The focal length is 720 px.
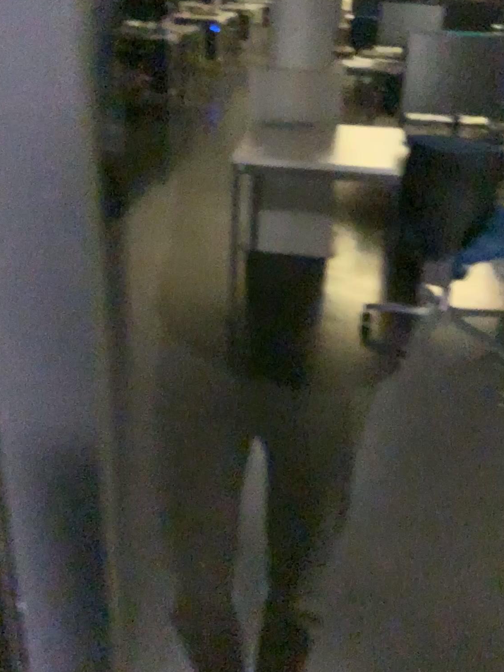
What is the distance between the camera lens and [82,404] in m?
0.43

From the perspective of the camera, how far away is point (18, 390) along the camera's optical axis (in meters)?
0.39

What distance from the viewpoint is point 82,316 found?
424 millimetres

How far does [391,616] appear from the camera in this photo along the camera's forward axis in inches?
70.8

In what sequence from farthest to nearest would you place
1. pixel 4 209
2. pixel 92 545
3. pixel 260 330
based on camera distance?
pixel 260 330 → pixel 92 545 → pixel 4 209

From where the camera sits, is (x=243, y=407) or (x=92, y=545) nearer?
(x=92, y=545)

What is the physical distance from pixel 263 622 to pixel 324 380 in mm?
929

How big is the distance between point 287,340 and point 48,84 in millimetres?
671

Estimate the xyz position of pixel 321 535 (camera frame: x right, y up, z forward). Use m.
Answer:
(0.11, -0.31, 1.16)

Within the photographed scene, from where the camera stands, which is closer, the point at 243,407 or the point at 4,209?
the point at 4,209

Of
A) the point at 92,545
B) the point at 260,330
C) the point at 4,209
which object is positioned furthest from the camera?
the point at 260,330

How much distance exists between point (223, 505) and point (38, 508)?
1.02 metres

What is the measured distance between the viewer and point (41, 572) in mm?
447

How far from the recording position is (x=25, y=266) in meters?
0.36

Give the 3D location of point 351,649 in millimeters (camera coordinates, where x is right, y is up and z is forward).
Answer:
(230, -723, 1711)

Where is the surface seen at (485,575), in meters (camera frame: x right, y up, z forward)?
(0.61, -0.63, 1.92)

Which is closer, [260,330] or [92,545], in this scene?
[92,545]

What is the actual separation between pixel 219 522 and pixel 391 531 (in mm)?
555

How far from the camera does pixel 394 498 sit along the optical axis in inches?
86.3

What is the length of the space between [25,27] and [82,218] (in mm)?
113

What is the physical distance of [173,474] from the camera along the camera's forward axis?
2.21 m

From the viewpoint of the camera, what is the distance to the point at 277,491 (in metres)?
1.93
